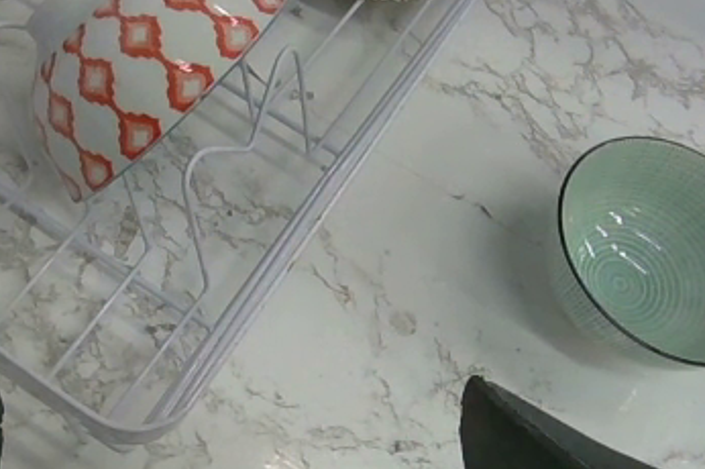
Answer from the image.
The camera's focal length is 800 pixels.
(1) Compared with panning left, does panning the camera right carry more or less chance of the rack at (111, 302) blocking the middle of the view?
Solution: less
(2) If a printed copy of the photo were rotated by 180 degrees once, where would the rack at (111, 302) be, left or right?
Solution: right
